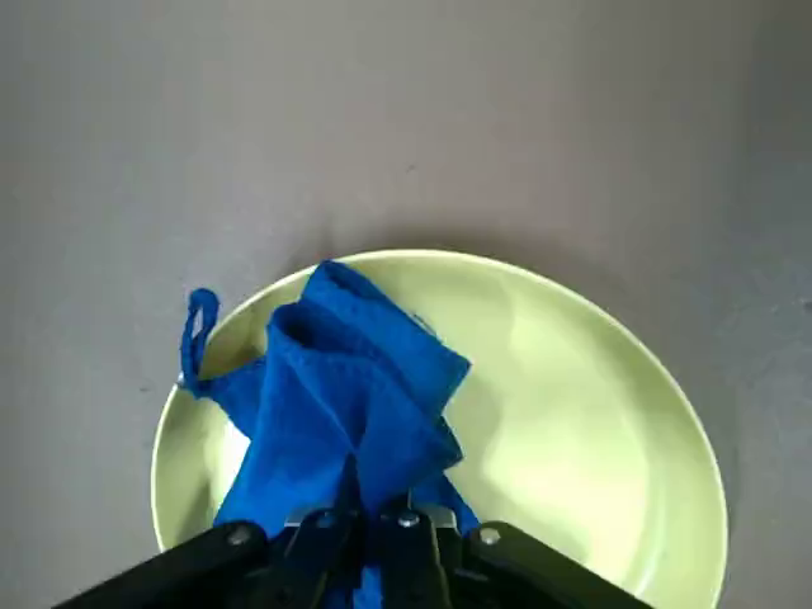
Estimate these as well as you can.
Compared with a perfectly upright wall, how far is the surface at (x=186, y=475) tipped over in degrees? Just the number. 37
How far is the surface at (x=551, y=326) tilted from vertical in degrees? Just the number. 65
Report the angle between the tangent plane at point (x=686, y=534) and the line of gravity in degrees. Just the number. 51
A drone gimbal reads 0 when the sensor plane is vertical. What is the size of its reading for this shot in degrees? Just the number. 76
